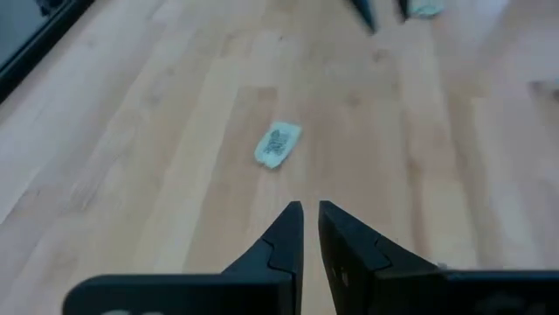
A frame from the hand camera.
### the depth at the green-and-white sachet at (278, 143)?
Roughly 288 millimetres.

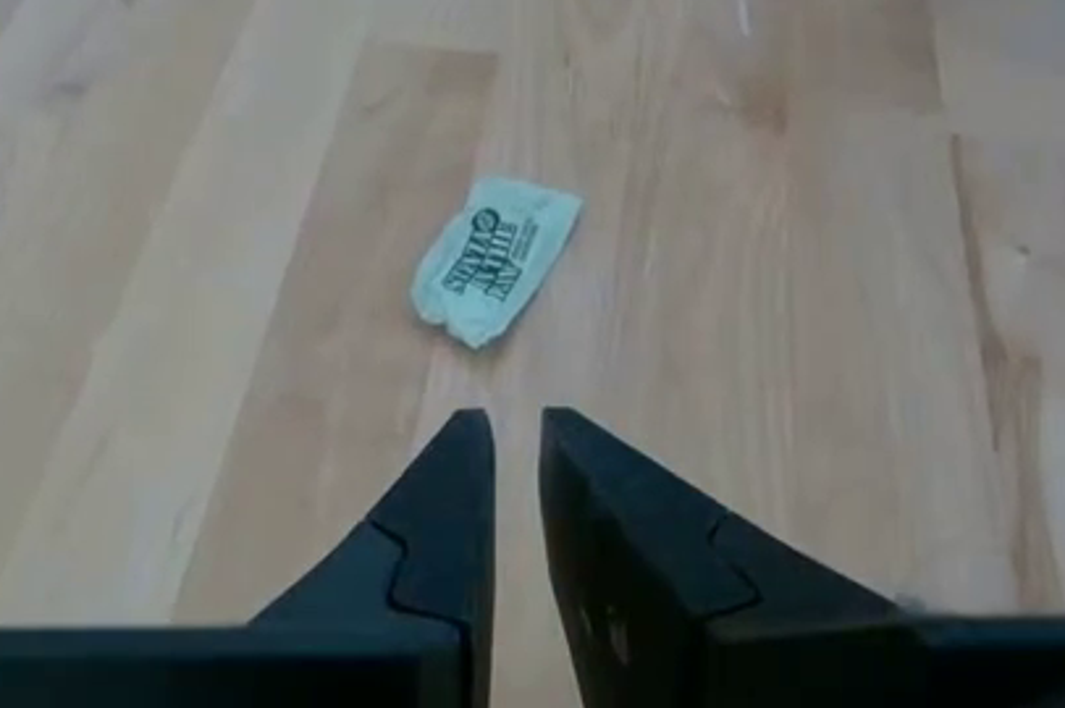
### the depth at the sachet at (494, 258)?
Roughly 239 millimetres.

